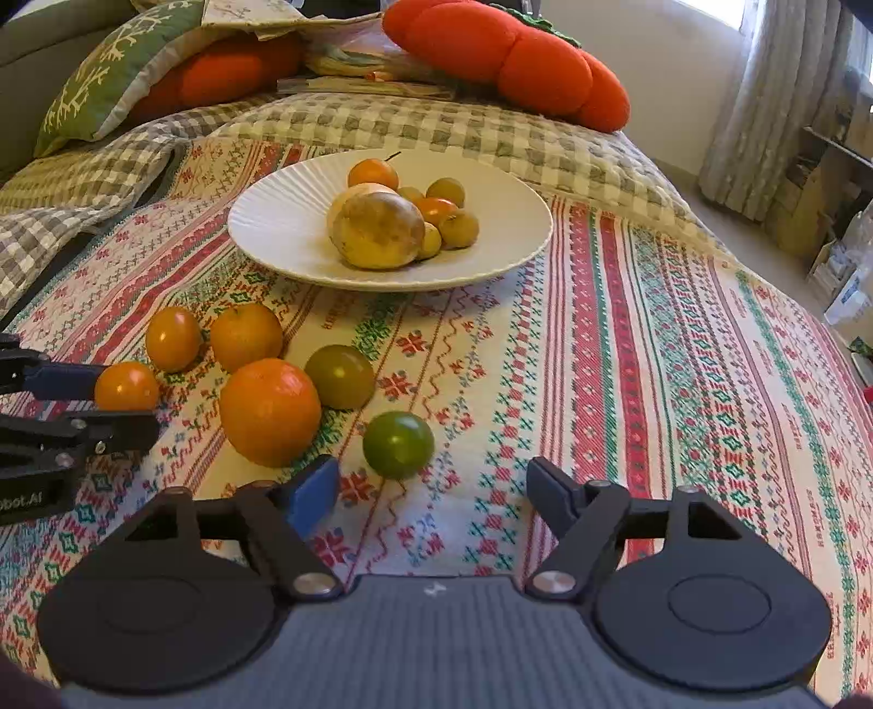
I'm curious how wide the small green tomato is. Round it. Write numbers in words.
Three centimetres
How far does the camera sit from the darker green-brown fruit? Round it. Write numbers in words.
Seventeen centimetres
